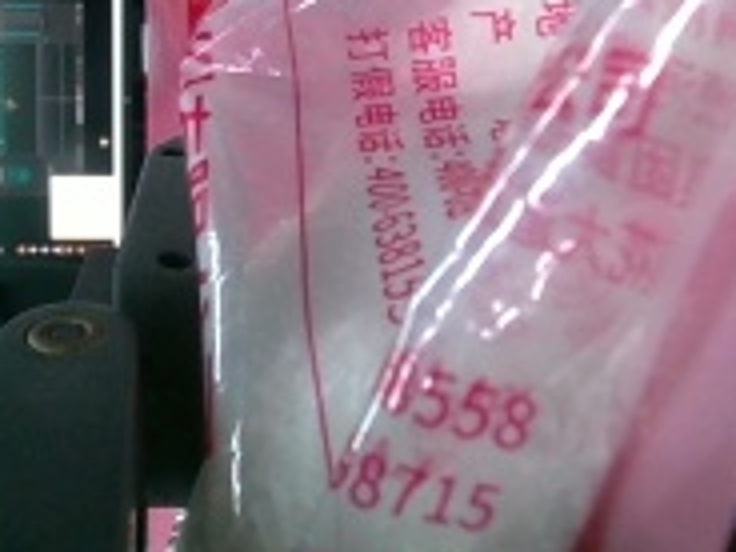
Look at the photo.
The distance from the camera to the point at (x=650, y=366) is 0.065 m.
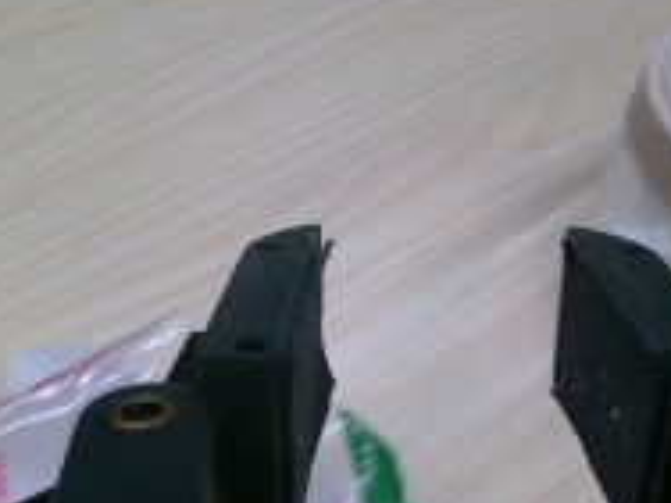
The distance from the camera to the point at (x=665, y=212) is 0.181 m.
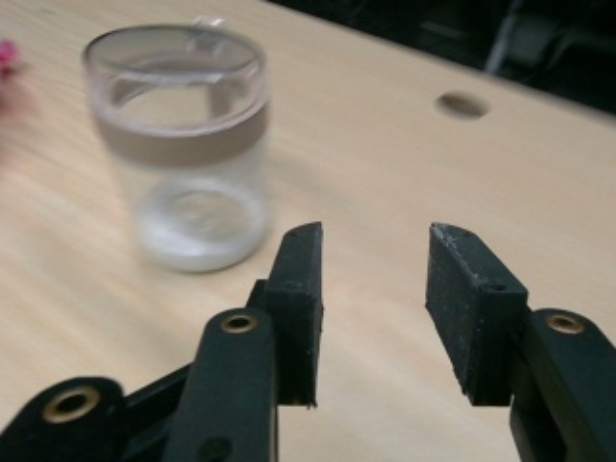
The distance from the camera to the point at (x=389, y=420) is 0.185 m.
